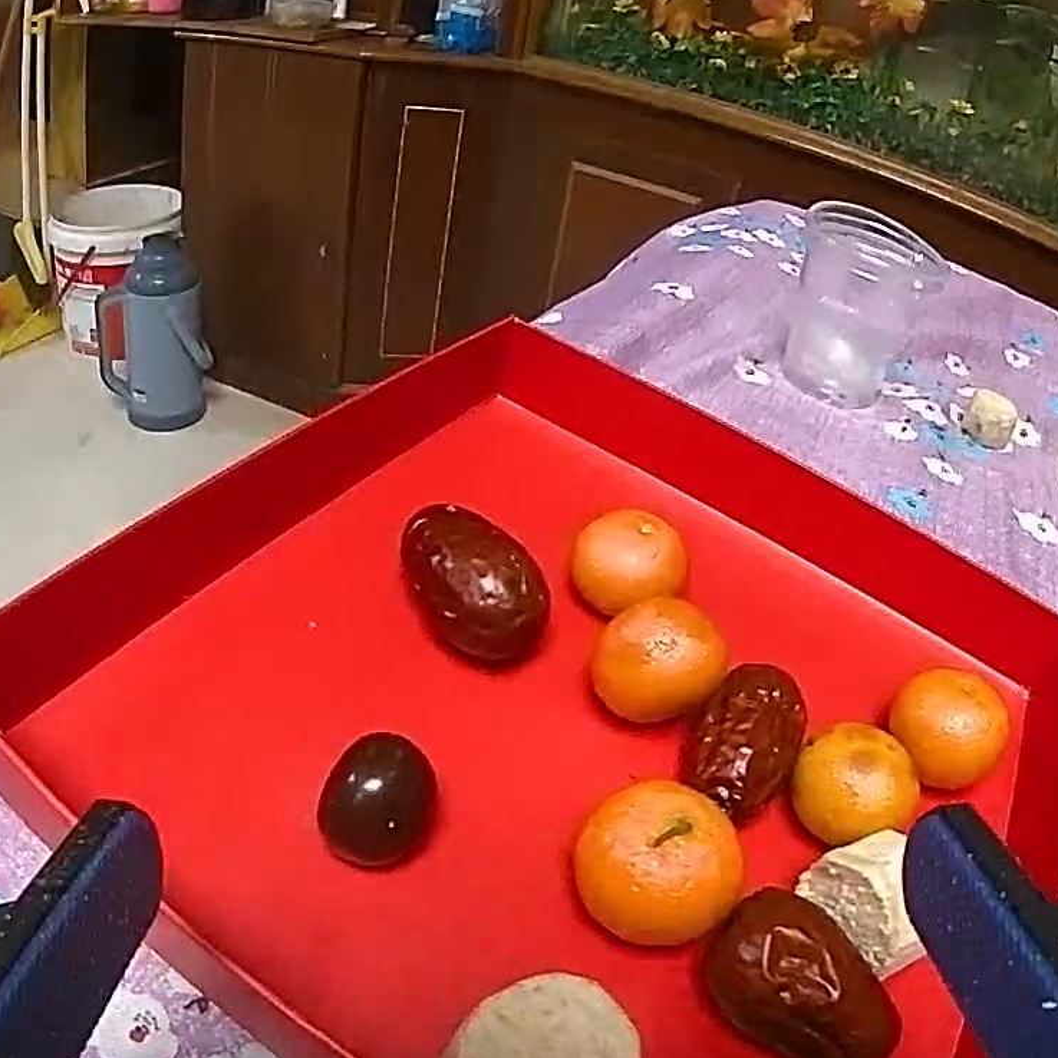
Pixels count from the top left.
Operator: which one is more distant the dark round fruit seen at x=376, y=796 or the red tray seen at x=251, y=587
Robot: red tray
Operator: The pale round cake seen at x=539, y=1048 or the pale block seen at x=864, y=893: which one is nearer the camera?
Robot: pale round cake
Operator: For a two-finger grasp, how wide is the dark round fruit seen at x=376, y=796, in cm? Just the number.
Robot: 2.5
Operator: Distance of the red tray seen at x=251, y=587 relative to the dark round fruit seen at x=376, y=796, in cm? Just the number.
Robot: 8.5
